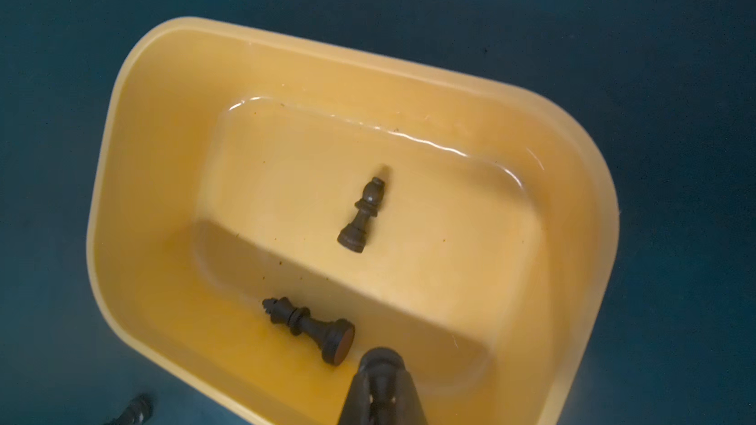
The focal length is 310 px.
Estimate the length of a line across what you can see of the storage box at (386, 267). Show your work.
Actual size ≈ 24.8 cm
Edge pixels: (92, 201), (596, 315)
Apparent size = √((596 - 92)² + (315 - 201)²) = 517 px
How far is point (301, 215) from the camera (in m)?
0.21
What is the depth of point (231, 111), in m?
0.21
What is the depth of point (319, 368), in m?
0.18
